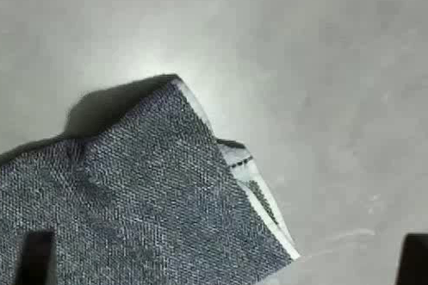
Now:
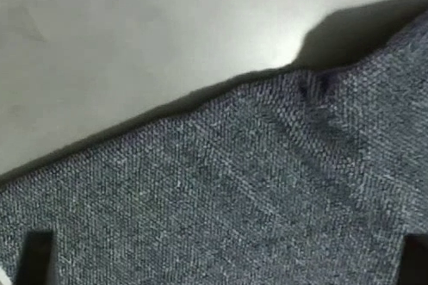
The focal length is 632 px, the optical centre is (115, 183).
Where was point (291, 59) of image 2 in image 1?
[60, 131]
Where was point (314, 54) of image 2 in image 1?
[77, 126]
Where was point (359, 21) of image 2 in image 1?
[109, 100]
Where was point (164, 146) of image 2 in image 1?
out of view
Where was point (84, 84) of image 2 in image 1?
out of view
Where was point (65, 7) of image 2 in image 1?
out of view
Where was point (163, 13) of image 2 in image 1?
out of view
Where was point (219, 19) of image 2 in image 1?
out of view
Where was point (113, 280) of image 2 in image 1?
out of view
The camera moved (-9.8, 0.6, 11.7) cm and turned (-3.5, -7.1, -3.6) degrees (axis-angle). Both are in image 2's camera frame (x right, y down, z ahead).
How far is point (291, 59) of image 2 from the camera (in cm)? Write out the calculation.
Match in image 1: (60, 131)
Lens distortion: small
Without the rotation = (60, 131) rotated by (3.5, 7.1, 3.6) degrees = (143, 91)
Shift in x = 143 - 291 = -148 px
Pixels from centre = 143 - 115 = 28 px
Depth = (focal length * move right - pixels from centre * move ahead) / shift = (632 * (-9.8) - 28 * 11.7) / (-148) = (-6193.6 - 327.6) / (-148) = -6521.2 / (-148) = 44.1 cm
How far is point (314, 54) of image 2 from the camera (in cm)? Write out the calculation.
Match in image 1: (77, 126)
Lens distortion: small
Without the rotation = (77, 126) rotated by (3.5, 7.1, 3.6) degrees = (160, 87)
Shift in x = 160 - 314 = -154 px
Pixels from centre = 160 - 115 = 45 px
Depth = (focal length * move right - pixels from centre * move ahead) / shift = (632 * (-9.8) - 45 * 11.7) / (-154) = (-6193.6 - 526.5) / (-154) = -6720.1 / (-154) = 43.6 cm
